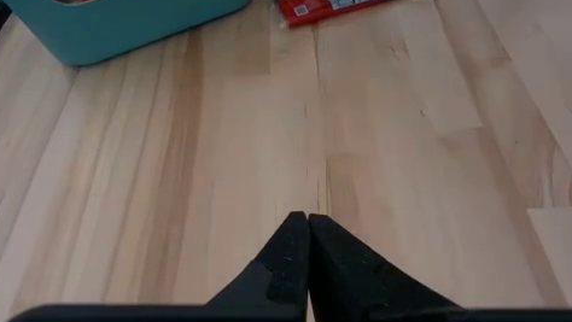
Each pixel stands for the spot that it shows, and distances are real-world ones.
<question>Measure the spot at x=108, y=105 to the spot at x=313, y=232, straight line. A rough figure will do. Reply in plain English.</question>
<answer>The distance from the spot at x=108, y=105 to the spot at x=313, y=232 is 339mm.</answer>
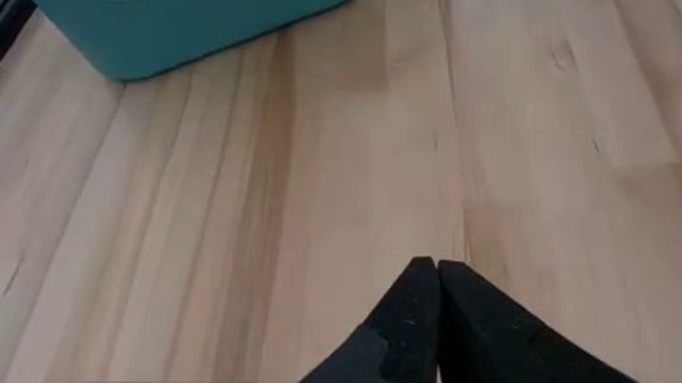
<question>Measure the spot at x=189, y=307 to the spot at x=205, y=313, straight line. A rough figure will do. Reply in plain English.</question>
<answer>The distance from the spot at x=189, y=307 to the spot at x=205, y=313 is 12mm.</answer>
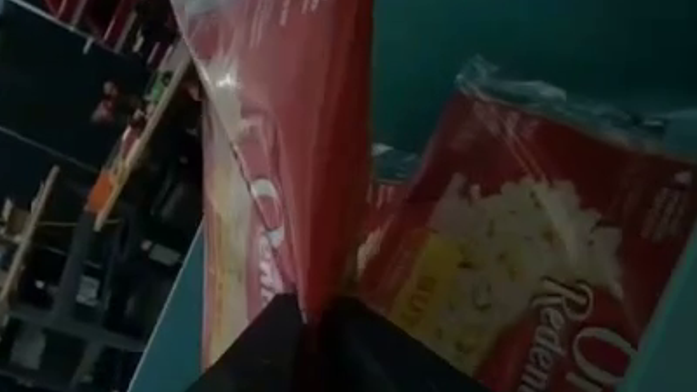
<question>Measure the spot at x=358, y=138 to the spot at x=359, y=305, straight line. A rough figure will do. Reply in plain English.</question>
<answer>The distance from the spot at x=358, y=138 to the spot at x=359, y=305 is 29mm.</answer>
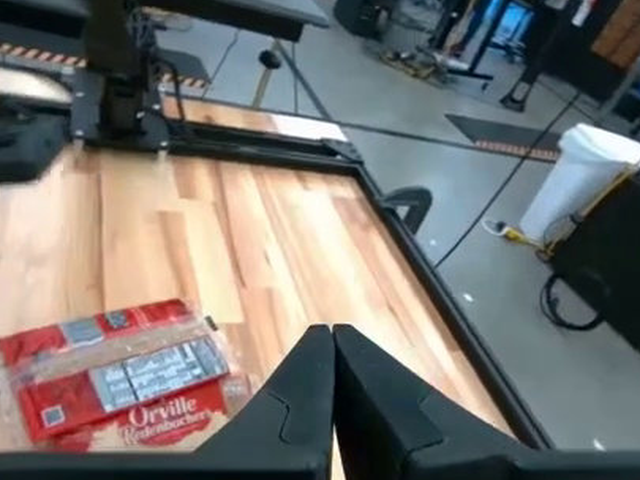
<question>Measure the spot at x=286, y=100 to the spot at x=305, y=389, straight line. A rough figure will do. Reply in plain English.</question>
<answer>The distance from the spot at x=286, y=100 to the spot at x=305, y=389 is 3223mm.</answer>
